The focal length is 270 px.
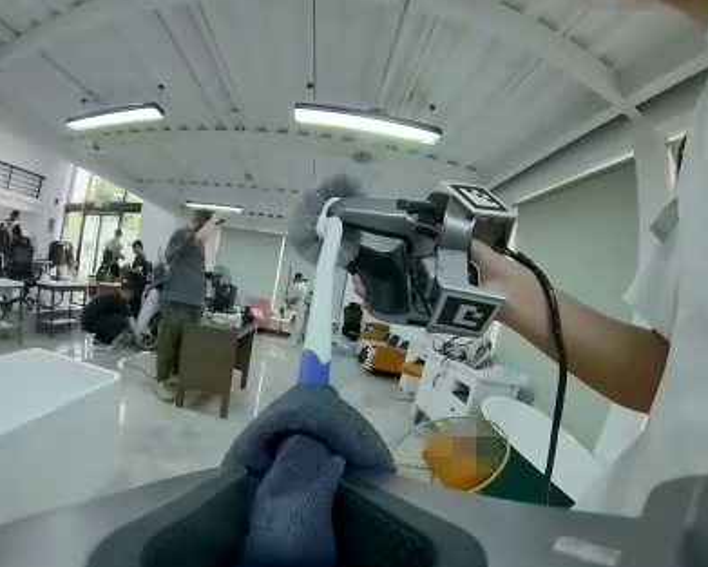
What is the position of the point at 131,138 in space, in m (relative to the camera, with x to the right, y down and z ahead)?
(-2.730, -2.052, 2.682)

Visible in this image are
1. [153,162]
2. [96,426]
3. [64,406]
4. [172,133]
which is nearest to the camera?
[64,406]

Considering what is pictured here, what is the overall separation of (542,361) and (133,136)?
5.277 metres

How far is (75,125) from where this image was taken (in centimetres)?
171.6

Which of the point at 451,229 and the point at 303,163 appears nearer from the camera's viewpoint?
the point at 451,229

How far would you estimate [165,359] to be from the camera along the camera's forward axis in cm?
187.8

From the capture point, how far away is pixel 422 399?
286.8 cm

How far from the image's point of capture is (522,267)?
26.6 cm

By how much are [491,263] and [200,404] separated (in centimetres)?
242.0

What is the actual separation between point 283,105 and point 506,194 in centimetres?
265.1

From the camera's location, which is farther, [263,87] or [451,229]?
[263,87]

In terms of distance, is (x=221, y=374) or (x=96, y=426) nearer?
(x=96, y=426)

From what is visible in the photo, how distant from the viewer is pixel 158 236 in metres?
4.286

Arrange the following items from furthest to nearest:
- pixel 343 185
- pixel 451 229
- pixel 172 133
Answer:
1. pixel 172 133
2. pixel 343 185
3. pixel 451 229

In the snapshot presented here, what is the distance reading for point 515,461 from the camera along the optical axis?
1.216 metres

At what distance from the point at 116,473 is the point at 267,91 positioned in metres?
3.174

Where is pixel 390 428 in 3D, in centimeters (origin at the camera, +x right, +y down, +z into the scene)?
(41.8, 144.5, 256.5)

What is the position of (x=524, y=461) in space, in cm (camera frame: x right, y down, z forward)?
(94.3, 86.8, 119.2)

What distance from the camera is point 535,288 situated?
25.3 centimetres

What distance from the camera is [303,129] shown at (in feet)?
9.559

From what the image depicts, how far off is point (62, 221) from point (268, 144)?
5132mm

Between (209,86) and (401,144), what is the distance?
2.045 meters

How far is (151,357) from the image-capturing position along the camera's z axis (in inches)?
102.38
